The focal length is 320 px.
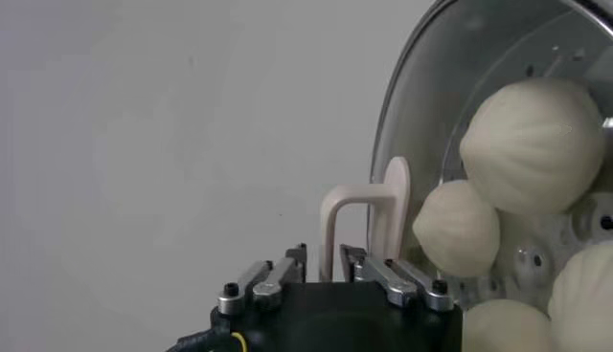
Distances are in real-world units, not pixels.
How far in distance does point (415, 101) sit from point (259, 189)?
29.4cm

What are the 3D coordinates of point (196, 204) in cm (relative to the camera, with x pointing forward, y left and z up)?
(48.8, 17.5, -3.9)

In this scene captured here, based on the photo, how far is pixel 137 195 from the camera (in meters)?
0.485

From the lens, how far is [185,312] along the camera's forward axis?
20.45 inches

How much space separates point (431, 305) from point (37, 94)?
588 mm

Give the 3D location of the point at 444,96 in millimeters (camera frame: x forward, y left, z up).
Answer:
(249, -108, 66)

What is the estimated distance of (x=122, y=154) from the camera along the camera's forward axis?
475 mm

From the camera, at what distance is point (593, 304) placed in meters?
0.111

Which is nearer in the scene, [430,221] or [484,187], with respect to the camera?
[484,187]

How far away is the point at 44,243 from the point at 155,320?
0.214 metres

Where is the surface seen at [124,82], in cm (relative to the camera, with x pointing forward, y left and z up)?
(46.0, 27.2, 14.2)

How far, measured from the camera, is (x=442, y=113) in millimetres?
259

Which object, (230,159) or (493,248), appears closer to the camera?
(493,248)

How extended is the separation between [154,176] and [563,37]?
49.3cm

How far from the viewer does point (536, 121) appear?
15.3cm

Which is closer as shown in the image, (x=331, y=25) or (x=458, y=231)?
(x=458, y=231)

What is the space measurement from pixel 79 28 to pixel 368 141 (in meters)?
0.451

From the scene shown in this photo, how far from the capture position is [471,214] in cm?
22.5

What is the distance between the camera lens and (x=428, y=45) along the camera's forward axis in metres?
0.218

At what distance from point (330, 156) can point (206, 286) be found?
0.292m

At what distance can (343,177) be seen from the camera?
48.8cm

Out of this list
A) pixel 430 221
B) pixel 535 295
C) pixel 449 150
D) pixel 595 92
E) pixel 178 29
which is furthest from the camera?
pixel 178 29

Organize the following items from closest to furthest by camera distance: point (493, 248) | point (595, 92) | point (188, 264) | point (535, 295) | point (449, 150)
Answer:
1. point (595, 92)
2. point (535, 295)
3. point (493, 248)
4. point (449, 150)
5. point (188, 264)
